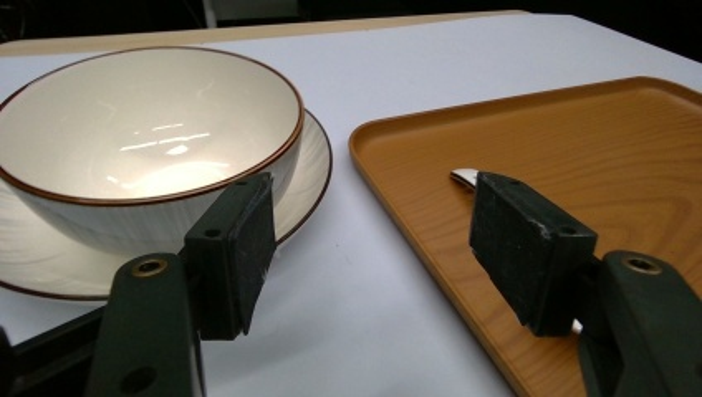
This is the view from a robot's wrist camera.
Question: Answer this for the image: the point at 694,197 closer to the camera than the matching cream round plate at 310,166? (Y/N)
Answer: N

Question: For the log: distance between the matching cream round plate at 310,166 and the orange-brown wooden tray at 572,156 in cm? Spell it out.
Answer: Twenty centimetres

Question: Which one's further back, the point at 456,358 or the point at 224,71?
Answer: The point at 224,71

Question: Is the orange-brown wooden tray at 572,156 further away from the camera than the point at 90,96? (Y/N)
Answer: Y

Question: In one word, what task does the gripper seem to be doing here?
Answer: Grasping

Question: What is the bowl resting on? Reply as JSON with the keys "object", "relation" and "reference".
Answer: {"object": "bowl", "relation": "on", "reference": "plate"}

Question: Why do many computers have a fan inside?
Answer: A fan moves air through the computer to keep its parts from overheating.

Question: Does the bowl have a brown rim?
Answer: Yes, it has a brown rim.

